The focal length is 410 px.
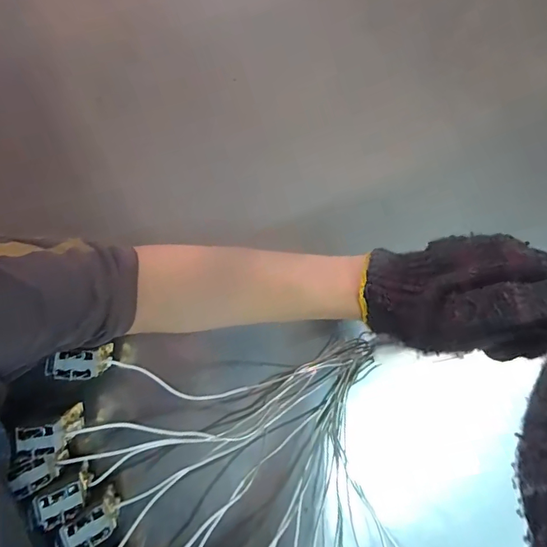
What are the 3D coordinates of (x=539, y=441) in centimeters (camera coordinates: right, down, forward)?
(10.4, 6.1, 17.6)

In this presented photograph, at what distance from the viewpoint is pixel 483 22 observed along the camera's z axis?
0.526 meters

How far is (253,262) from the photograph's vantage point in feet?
1.114

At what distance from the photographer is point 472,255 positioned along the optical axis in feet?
0.840

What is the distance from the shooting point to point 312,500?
0.413 meters

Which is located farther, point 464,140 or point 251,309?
point 464,140

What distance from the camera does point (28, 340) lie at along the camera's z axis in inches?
11.60

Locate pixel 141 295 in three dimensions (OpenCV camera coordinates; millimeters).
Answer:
(-113, 12, 361)

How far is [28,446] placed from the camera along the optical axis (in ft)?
1.137

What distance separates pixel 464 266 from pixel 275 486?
276 millimetres

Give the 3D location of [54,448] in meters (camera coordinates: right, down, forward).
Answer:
(-0.170, 0.128, 0.352)

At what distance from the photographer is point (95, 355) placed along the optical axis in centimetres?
36.6

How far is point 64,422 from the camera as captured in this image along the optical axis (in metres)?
0.367

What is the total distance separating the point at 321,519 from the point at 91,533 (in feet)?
0.617

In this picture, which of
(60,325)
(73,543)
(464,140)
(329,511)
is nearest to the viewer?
(60,325)

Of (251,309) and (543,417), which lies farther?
(251,309)

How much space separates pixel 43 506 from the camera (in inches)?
13.69

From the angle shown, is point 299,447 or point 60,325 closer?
point 60,325

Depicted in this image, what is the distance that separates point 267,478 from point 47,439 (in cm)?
19.2

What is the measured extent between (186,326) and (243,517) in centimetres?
17.9

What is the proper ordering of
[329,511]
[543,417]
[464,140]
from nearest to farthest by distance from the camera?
1. [543,417]
2. [329,511]
3. [464,140]

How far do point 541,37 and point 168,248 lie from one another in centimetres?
58.0

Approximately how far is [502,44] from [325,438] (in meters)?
0.567
